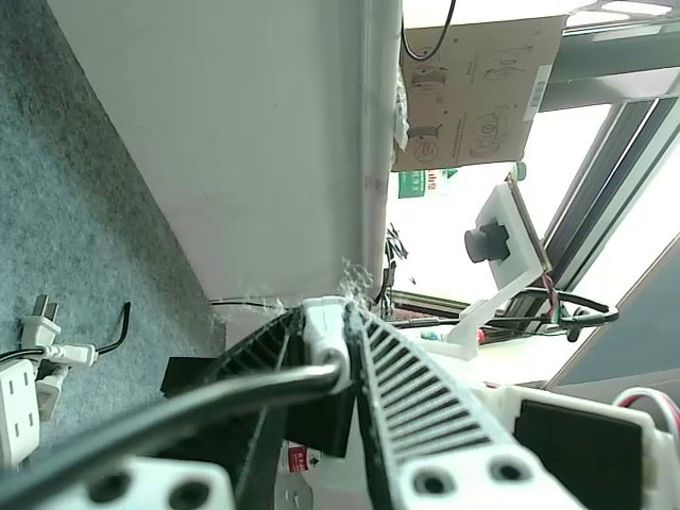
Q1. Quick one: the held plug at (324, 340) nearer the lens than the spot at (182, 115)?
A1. yes

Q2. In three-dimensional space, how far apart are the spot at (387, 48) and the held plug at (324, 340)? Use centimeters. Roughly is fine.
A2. 37 centimeters

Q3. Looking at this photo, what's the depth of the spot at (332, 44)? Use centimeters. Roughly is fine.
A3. 43 centimeters

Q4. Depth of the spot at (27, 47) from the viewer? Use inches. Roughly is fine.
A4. 13 inches

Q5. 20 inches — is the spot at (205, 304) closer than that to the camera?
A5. no

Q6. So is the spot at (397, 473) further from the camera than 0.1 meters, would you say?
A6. no

